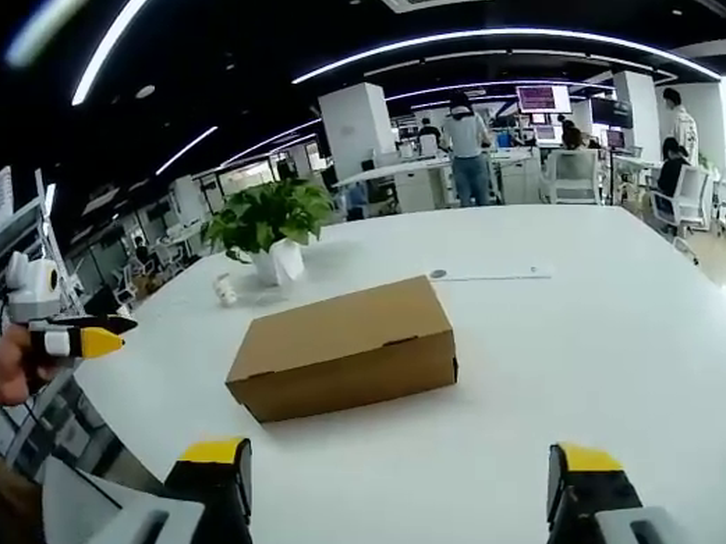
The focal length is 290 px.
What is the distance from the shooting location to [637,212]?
242.0cm

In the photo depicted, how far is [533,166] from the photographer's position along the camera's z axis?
8.606 feet

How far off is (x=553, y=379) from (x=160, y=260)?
20.702 feet

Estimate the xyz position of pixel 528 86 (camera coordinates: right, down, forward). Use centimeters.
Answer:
(171.0, -214.0, 239.5)

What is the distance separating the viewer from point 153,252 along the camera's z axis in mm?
4866

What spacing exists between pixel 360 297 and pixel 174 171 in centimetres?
695.3

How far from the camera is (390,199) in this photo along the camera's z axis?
4666 millimetres

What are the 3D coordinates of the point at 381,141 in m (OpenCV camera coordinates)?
(0.280, -2.486, 5.163)

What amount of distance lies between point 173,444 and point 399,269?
0.621 metres

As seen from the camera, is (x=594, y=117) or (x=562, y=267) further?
(x=594, y=117)

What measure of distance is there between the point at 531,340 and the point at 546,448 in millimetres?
185

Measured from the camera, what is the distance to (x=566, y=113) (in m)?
2.332

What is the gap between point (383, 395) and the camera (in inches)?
13.75

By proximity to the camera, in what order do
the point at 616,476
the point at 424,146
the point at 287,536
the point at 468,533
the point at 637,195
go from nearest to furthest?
the point at 616,476 → the point at 468,533 → the point at 287,536 → the point at 637,195 → the point at 424,146

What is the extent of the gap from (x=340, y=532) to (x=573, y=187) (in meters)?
2.833

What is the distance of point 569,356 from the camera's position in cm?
31.6

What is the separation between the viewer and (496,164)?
9.112ft

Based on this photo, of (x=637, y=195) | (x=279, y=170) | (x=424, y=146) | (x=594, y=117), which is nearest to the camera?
(x=594, y=117)

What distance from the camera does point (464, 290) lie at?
21.61 inches

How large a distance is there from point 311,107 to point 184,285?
5.308 metres

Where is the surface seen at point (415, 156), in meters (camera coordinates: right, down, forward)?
(0.925, -2.177, 5.121)

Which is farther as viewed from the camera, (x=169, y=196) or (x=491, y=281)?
(x=169, y=196)

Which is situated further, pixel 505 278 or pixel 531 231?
pixel 531 231
